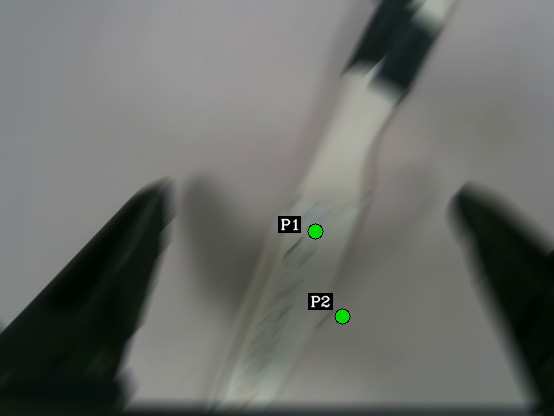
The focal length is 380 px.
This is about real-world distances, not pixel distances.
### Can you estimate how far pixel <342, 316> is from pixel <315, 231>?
About 1.4 in.

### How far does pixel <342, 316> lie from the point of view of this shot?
About 5.8 in.

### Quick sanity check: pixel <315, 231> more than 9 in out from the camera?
No.

